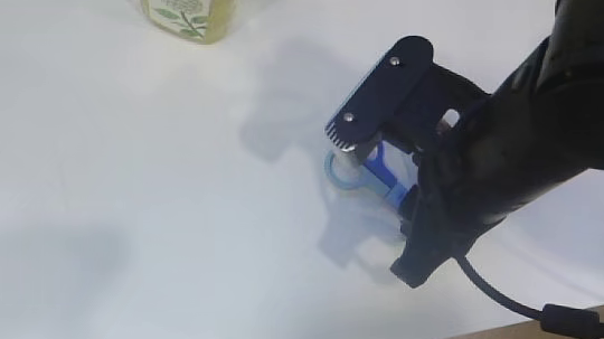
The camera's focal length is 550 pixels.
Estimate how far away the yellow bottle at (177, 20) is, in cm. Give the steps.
Physical size ≈ 5.4 cm
Endpoints: (150, 20), (229, 20)
Size in pixels = 229 - 150 = 79 px
Depth = focal length · physical size / size in pixels = 550 · 5.4 / 79 = 37.6 cm
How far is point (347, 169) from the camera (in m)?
0.42
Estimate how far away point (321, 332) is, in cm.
39.5
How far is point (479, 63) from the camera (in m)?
0.47
